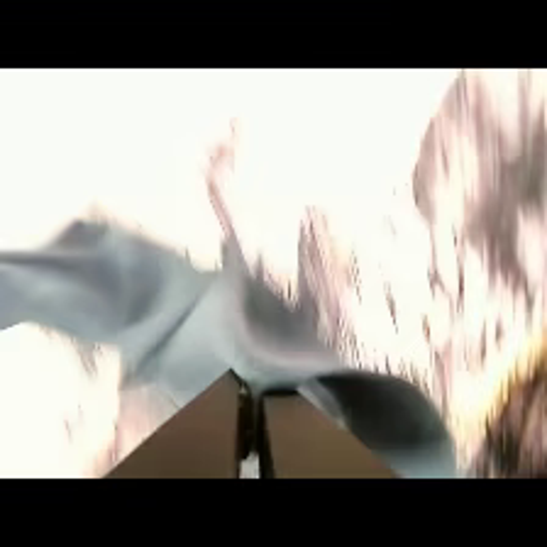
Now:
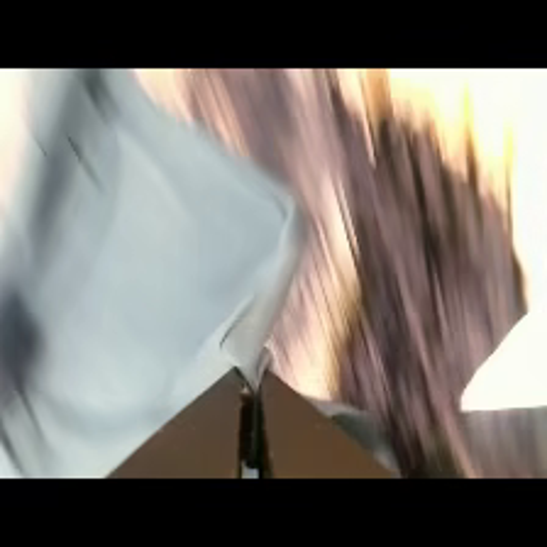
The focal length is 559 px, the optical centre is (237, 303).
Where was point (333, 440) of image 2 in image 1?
on the gripper
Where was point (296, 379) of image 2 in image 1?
[456, 426]
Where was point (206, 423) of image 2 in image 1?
on the gripper
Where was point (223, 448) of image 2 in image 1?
on the gripper
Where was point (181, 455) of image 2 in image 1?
on the gripper
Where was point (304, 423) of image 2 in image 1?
on the gripper
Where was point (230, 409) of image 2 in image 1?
on the gripper
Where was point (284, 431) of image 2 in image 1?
on the gripper
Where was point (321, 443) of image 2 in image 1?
on the gripper
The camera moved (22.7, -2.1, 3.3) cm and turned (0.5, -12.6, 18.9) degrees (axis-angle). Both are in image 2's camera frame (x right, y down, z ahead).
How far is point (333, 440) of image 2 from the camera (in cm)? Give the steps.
Same point in image 1: it moves with the camera, so can't triangulate
Depth by eye ≈ 11.4 cm
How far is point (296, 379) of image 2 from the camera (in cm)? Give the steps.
Same point in image 1: (456, 426)
Lens distortion: small
With the camera's turn undone = (456, 426) rotated by (-0.5, 12.6, -18.9) degrees = (647, 338)
Shift in x = 647 - 296 = 351 px
Pixels from centre = 647 - 237 = 410 px
Depth = (focal length * move right - pixels from centre * move ahead) / shift = (559 * 22.7 - 410 * 3.3) / 351 = (12689.3 - 1353) / 351 = 11336.3 / 351 = 32.3 cm
